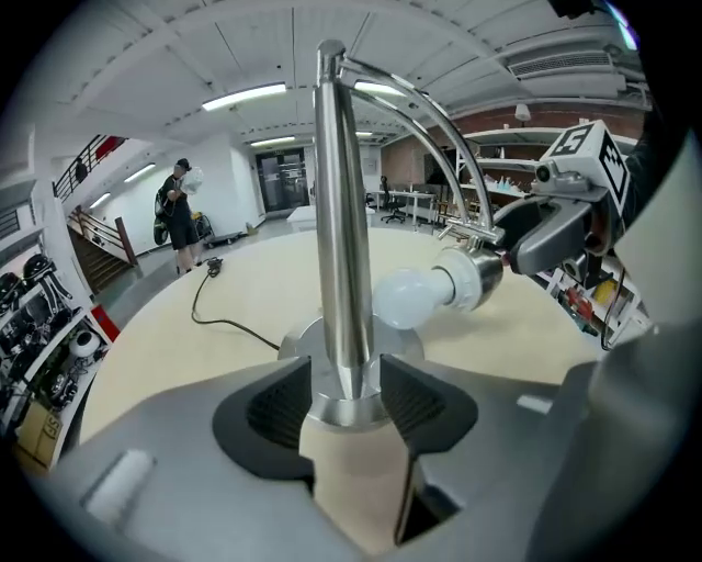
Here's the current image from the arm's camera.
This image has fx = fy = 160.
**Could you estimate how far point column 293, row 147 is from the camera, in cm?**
Its depth is about 481.3 centimeters.

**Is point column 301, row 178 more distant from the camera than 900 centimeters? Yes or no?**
no

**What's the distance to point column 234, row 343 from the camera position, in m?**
0.206 meters or so.

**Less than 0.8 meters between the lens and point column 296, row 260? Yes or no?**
yes

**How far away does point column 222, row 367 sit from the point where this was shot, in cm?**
It's 16.7 centimeters away.

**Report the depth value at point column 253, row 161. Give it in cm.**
462.5 centimeters from the camera.

